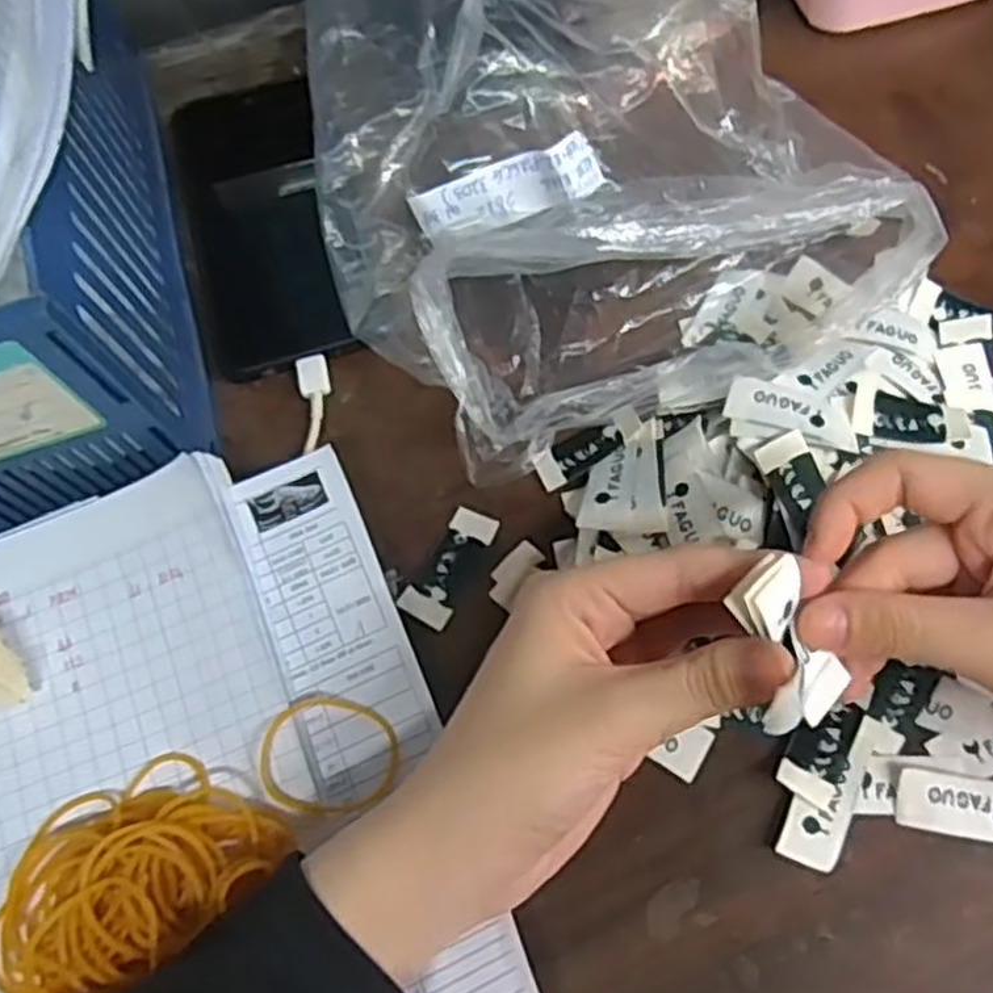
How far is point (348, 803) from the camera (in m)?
0.29
